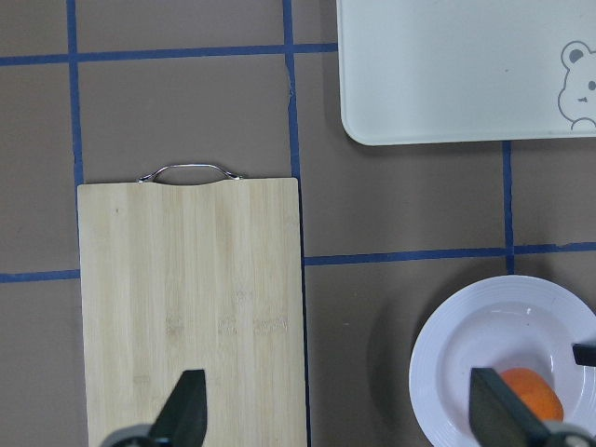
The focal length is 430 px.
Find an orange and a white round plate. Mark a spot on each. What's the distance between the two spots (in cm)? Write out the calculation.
Orange: at (526, 382), depth ≈ 44.5 cm
White round plate: at (504, 323), depth ≈ 48.5 cm
Gap across the image ≈ 5.2 cm
Depth gap = 48.5 − 44.5 = 4.0 cm
Straight-line distance = √(gap across the image² + depth gap²) = √(5.2² + 4.0²) = 6.6 cm
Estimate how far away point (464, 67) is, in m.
0.485
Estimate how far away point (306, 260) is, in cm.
48.7
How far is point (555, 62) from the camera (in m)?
0.488
